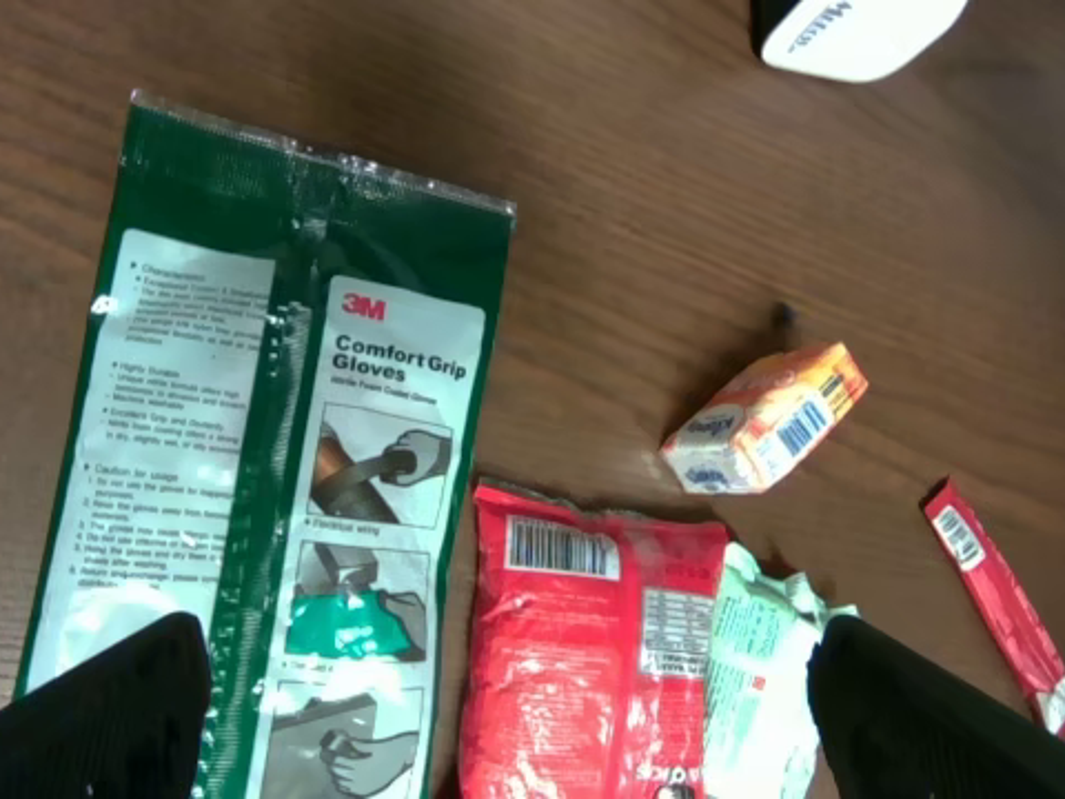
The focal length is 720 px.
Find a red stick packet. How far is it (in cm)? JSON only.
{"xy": [1010, 613], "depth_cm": 38.0}
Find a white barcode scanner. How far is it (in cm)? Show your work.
Pixel: (842, 41)
Edge pixels: (755, 41), (932, 41)
Size in the image = 932 − 755 = 177 px
True size ≈ 8.6 cm
Distance = focal length × true size ÷ size in the image = 720 × 8.6 ÷ 177 = 35.0 cm
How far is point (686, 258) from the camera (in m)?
0.333
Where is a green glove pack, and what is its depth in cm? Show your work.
Pixel: (293, 307)
Edge pixels: (71, 425), (461, 501)
Size in the image = √((461 − 71)² + (501 − 425)²) = 397 px
True size ≈ 13.4 cm
Distance = focal length × true size ÷ size in the image = 720 × 13.4 ÷ 397 = 24.3 cm
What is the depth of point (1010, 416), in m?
0.408
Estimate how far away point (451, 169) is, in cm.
29.4
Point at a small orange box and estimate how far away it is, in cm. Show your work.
Pixel: (768, 418)
Edge pixels: (689, 491), (844, 348)
Size in the image = √((844 − 689)² + (491 − 348)²) = 211 px
True size ≈ 8.6 cm
Distance = focal length × true size ÷ size in the image = 720 × 8.6 ÷ 211 = 29.3 cm
